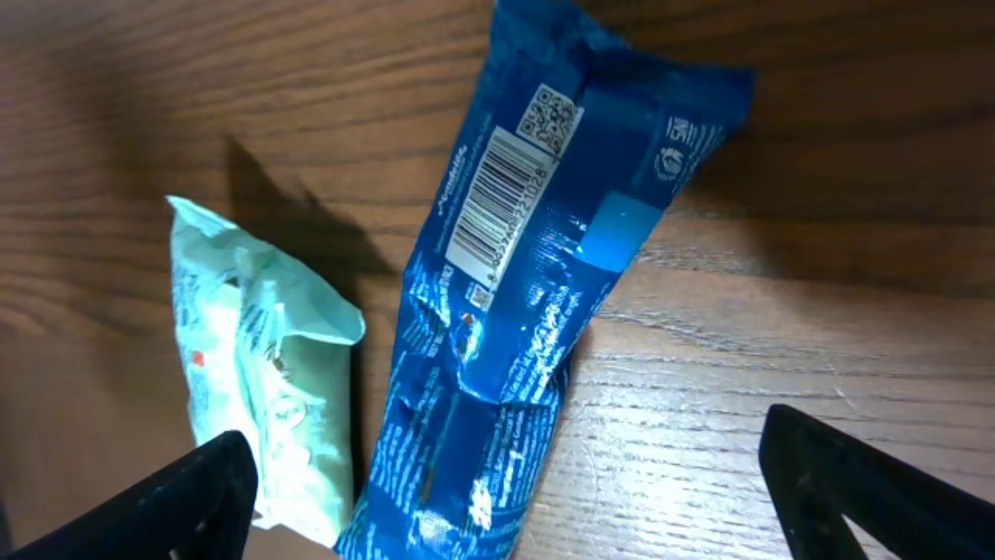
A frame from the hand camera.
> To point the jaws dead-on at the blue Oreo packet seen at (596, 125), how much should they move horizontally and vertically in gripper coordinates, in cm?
right: 2.1, up: 5.7
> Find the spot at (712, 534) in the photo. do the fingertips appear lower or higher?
Higher.
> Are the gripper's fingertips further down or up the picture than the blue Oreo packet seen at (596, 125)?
Down.
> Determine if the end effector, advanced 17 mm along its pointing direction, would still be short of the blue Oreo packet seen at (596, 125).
Yes.
